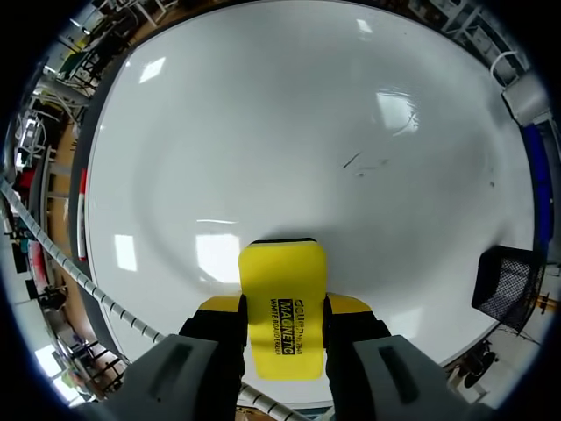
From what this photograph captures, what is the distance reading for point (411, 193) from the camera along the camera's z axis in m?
0.127

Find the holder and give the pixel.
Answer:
(504,284)

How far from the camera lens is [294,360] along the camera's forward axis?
0.292 feet

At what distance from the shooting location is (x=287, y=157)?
5.26 inches

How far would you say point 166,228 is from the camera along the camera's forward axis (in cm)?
13.8

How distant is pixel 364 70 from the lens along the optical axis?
0.431 feet

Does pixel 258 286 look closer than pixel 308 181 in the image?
Yes

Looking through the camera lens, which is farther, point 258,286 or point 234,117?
point 234,117

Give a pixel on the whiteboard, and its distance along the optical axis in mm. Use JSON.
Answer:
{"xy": [264, 132], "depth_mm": 135}

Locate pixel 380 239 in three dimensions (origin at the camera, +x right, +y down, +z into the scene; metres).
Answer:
(0.074, 0.019, 0.128)

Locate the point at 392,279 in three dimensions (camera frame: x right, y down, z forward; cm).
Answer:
(8.8, 5.3, 12.7)

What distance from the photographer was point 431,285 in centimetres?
12.4

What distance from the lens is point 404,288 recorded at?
0.413ft

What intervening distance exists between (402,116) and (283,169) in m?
0.126

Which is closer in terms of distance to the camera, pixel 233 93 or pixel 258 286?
pixel 258 286

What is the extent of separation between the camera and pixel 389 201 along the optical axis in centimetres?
12.9

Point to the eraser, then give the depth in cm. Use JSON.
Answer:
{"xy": [282, 281], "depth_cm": 9.4}

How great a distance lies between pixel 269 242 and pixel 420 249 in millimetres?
127

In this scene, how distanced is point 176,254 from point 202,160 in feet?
0.273

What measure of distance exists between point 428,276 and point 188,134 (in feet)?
0.833
